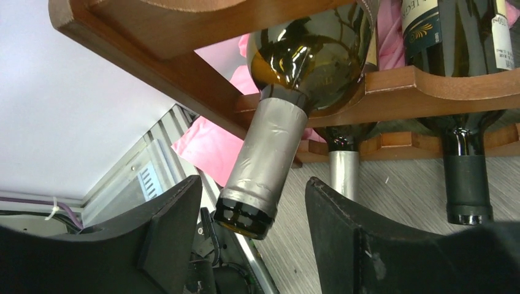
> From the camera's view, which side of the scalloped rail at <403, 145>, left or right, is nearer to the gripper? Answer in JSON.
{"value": "left"}
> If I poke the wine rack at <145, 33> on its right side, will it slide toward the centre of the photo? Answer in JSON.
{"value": "no"}
